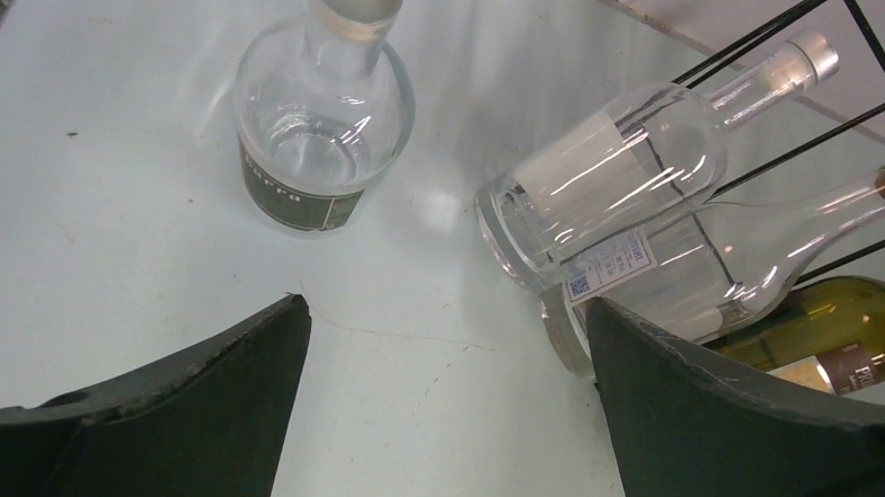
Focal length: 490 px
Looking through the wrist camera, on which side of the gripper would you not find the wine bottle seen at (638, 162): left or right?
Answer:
Left
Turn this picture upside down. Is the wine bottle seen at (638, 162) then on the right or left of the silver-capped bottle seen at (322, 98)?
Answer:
Left
